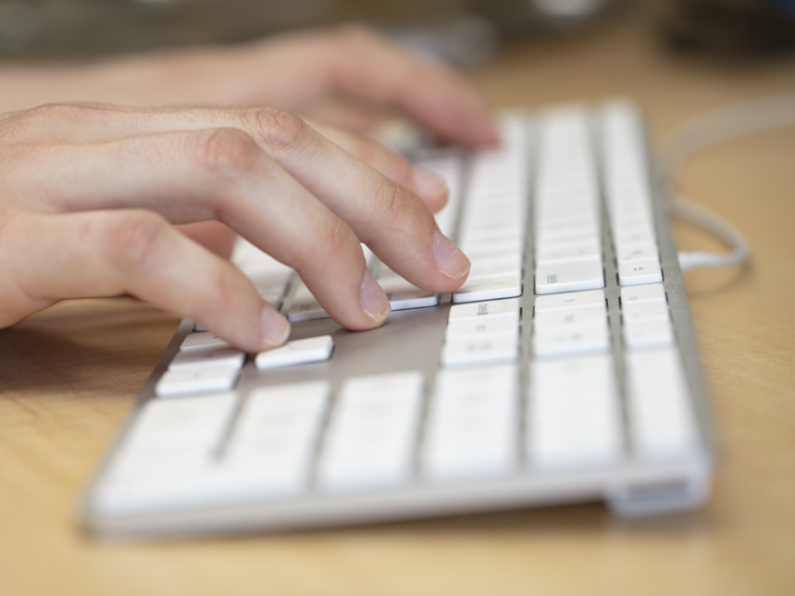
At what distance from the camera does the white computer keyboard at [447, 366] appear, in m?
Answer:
0.29m
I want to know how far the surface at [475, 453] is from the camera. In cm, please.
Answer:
25cm
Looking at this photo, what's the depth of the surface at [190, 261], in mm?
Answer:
308mm
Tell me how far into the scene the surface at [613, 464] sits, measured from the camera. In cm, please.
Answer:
25cm
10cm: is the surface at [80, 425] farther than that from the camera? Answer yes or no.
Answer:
Yes
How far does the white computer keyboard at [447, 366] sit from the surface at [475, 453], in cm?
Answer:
4cm
